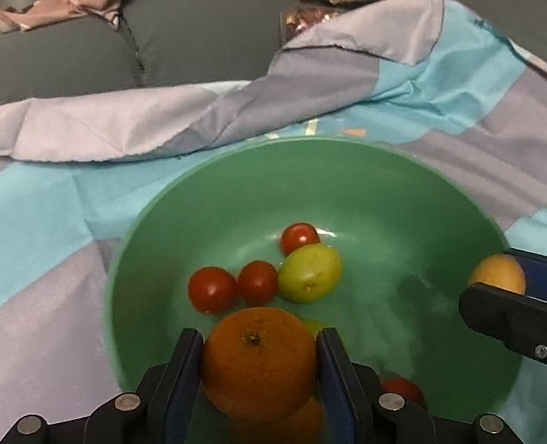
measured distance the bowl located at x=376, y=184 to the orange located at x=259, y=363 - 16.2 cm
farther from camera (the point at x=470, y=396 vs the orange located at x=259, y=363) - the point at x=470, y=396
the point at x=342, y=292 or the point at x=197, y=40 farther away - the point at x=197, y=40
depth at the bowl located at x=376, y=184 - 22.6 cm
depth at the point at x=386, y=92 - 43.8 cm
the point at x=214, y=114 observed depth - 33.9 cm
camera-to-point at x=119, y=340 distance - 13.0 cm
the point at x=190, y=104 z distance from camera - 37.0 cm
